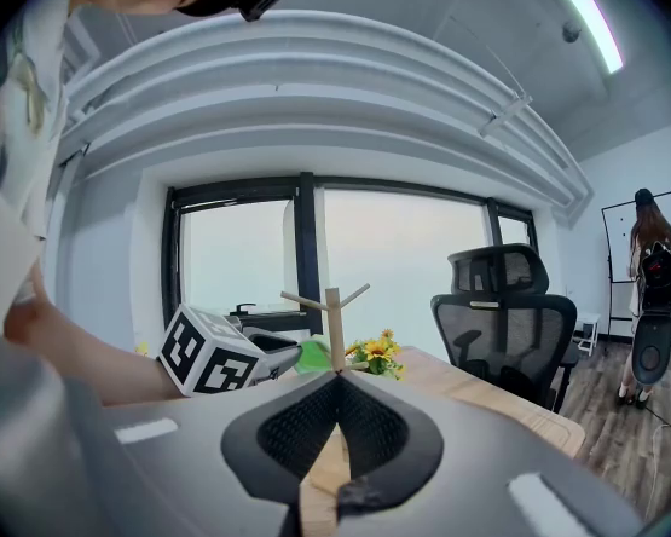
the point at x=313, y=229 observed depth	1045 mm
est. distance the point at x=189, y=205 to the point at x=354, y=127	1114 mm
distance from camera to the point at x=405, y=241	1233 mm
the point at x=405, y=241 to the point at x=343, y=177 dist	604 mm
d(the point at x=360, y=150, the point at x=313, y=229)	504 mm
